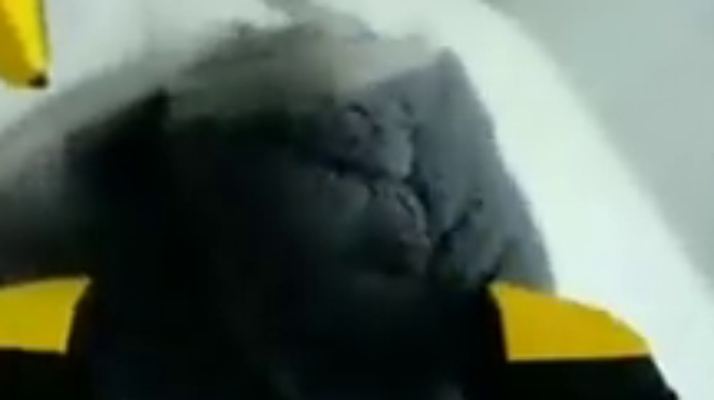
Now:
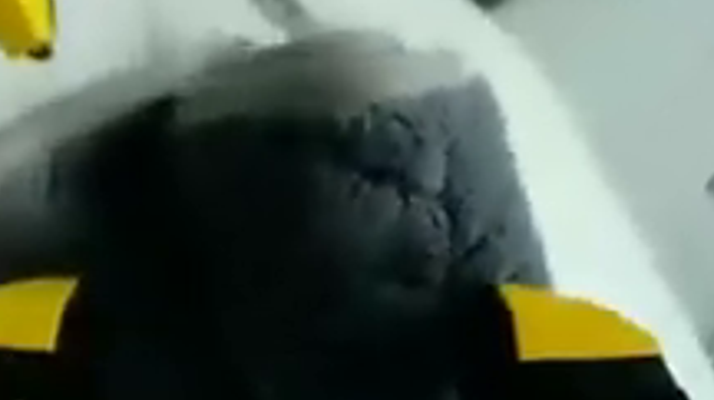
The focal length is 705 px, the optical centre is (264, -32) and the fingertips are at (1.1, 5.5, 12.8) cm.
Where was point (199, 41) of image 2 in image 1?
[195, 32]
